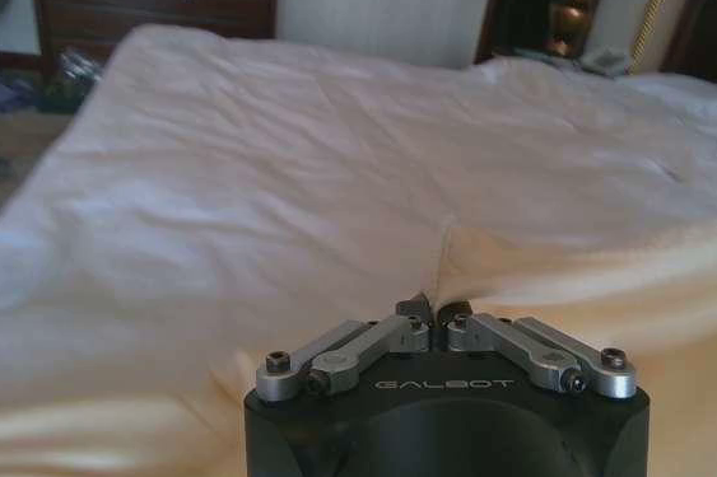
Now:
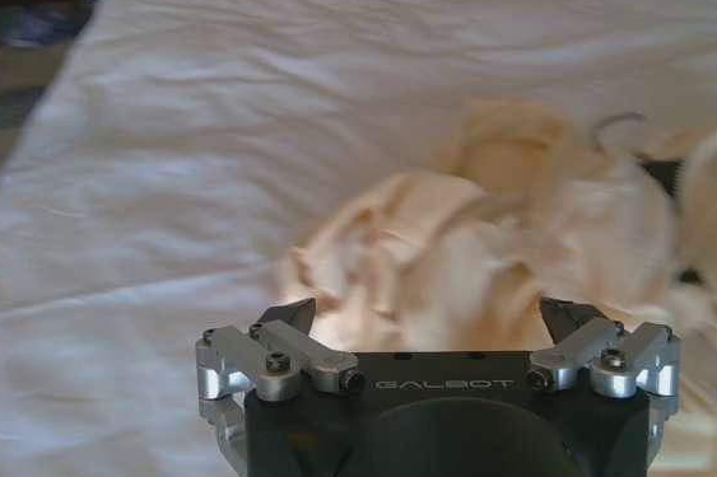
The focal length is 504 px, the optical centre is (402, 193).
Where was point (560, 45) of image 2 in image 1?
[580, 234]
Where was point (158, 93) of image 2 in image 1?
[145, 234]
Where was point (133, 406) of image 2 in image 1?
out of view
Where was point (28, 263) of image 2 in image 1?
out of view
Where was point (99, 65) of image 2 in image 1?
[79, 184]
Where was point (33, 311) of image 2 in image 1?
out of view
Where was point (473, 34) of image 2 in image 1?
[490, 208]
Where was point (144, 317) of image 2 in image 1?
out of view
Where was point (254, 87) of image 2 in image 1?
[260, 242]
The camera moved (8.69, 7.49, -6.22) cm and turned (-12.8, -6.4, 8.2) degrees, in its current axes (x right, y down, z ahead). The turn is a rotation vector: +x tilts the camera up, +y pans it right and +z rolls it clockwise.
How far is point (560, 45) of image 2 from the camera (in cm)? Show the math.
In image 1: (580, 234)
Lens distortion: small
Without the rotation = (580, 234) rotated by (12.8, 6.4, -8.2) degrees = (645, 89)
Shift in x = 645 - 560 = 85 px
Pixels from centre = 645 - 402 = 243 px
Depth = (focal length · move right - pixels from centre · move ahead) / shift = (504 · 8.69 - 243 · (-6.22)) / 85 = (4379.76 - (-1511.46)) / 85 = 5891.22 / 85 = 69.3 cm
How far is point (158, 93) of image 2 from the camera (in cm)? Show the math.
In image 1: (145, 234)
Lens distortion: small
Without the rotation = (145, 234) rotated by (12.8, 6.4, -8.2) degrees = (213, 153)
Shift in y = 153 - 93 = 60 px
Pixels from centre = 153 - 193 = -40 px
Depth = (focal length · move down - pixels from centre · move ahead) / shift = (504 · 7.49 - (-40) · (-6.22)) / 60 = (3774.96 - 248.8) / 60 = 3526.16 / 60 = 58.8 cm
